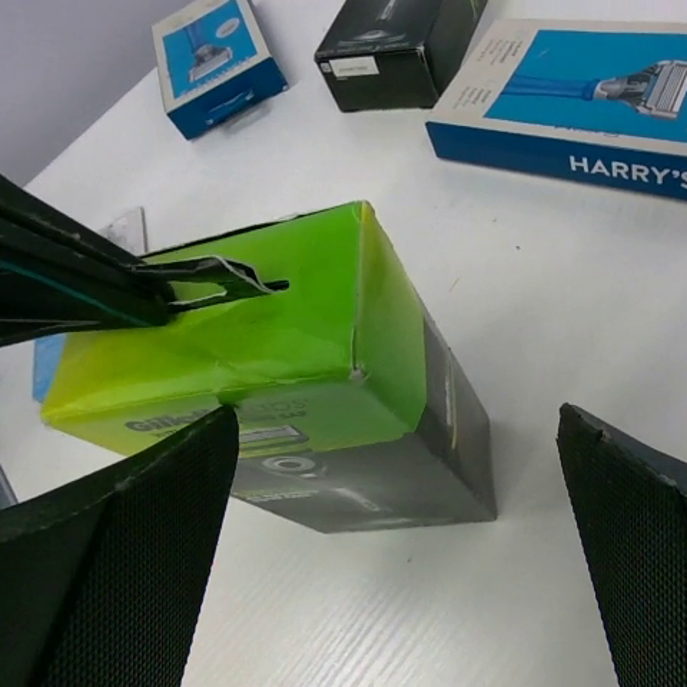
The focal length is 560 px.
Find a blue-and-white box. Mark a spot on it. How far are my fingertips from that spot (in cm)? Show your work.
Where the fingertips would meet: at (395, 423), depth: about 14.9 cm
Blue-and-white box: at (219, 70), depth: about 52.1 cm
Forward = object depth - fingertip depth = 52.1 - 14.9 = 37.2 cm
Right of the fingertips: about -17.0 cm
Down from the fingertips: about -27.8 cm
Distance = sqrt(forward^2 + right^2 + down^2) = sqrt(37.2^2 + (-17.0)^2 + (-27.8)^2) = 49.5 cm
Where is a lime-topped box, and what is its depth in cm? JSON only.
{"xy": [365, 421], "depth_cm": 15.4}
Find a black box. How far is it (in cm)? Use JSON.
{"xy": [391, 53], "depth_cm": 41.1}
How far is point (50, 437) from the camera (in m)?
0.41
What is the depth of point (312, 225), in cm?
15.0
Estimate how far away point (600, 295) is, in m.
0.32
